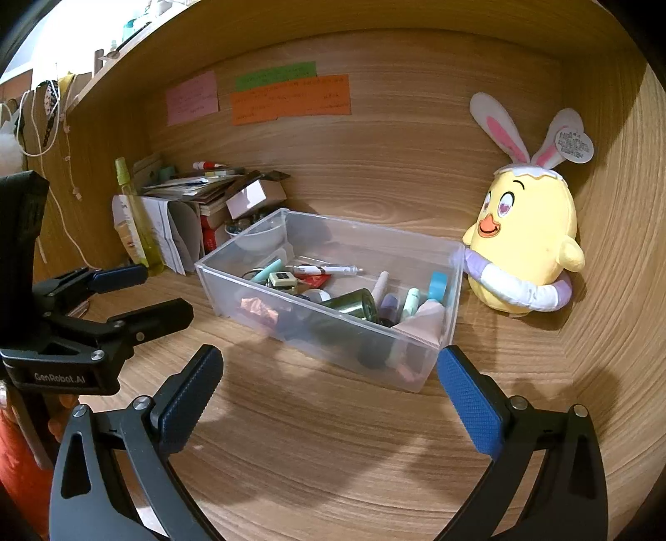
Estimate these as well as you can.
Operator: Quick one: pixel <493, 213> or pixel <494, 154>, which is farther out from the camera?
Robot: Pixel <494, 154>.
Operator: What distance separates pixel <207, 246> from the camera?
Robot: ~40.1cm.
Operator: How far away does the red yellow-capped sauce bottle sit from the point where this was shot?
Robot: No red yellow-capped sauce bottle in this image.
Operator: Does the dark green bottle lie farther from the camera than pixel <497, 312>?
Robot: No.
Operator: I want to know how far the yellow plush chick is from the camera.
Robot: ~19.7cm.
